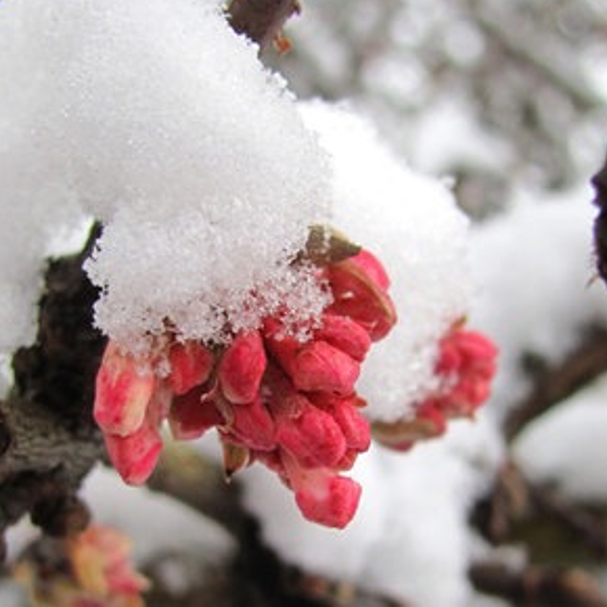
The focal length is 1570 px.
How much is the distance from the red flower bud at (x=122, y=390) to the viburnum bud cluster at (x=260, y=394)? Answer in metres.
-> 0.01 m
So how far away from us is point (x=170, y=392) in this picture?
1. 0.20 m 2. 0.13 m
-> 2
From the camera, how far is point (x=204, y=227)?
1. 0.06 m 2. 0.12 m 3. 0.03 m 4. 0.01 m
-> 2
